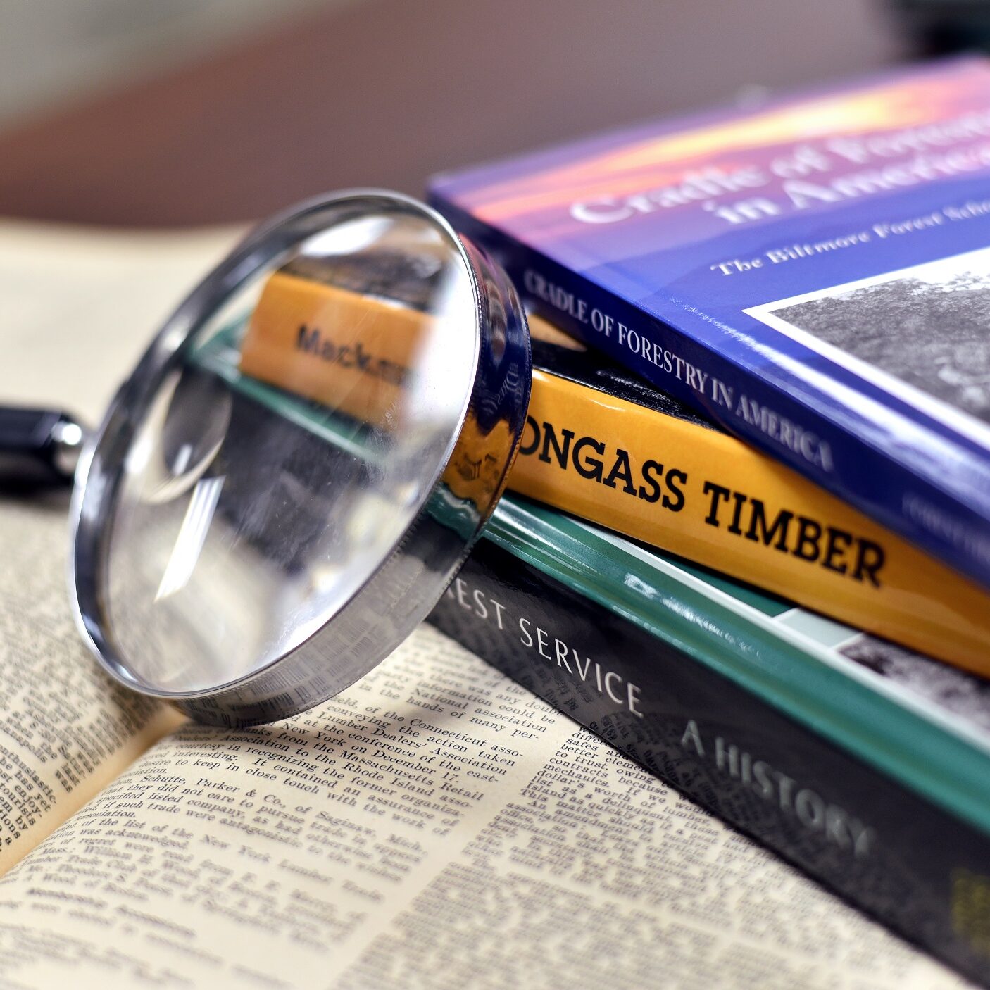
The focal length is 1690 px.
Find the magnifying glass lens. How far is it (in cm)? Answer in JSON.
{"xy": [286, 453], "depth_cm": 27.0}
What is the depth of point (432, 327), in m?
0.258
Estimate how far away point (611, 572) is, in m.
0.239
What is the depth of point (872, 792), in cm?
21.1
